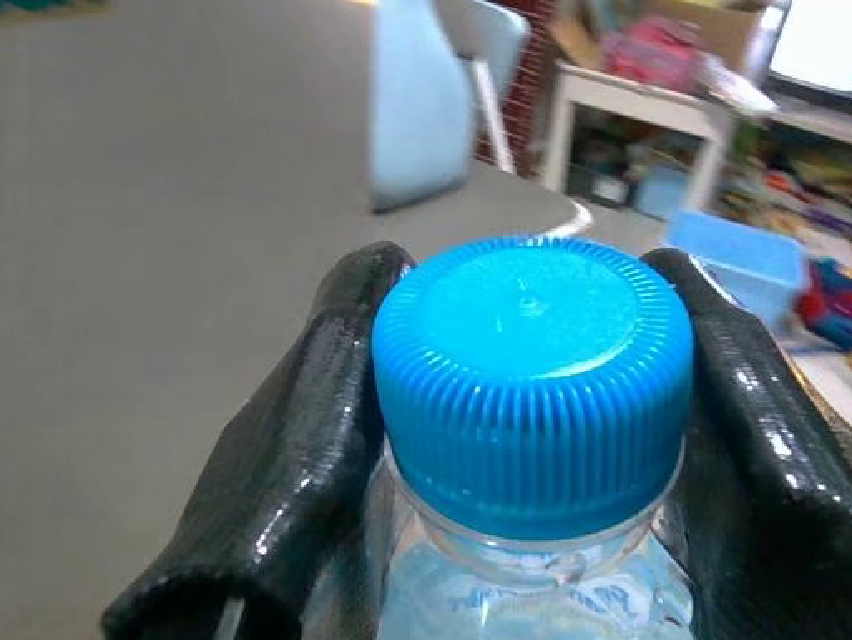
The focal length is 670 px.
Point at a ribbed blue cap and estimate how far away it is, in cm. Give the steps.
Pixel: (535, 356)
Opposite edges: (377, 388), (690, 388)
Apparent span = 690 − 377 = 313 px
Actual span ≈ 3.1 cm
Distance = focal length × actual span ÷ apparent span = 670 × 3.1 ÷ 313 = 6.6 cm
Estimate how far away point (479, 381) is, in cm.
6.0
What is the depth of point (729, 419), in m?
0.061
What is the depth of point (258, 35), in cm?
45.0
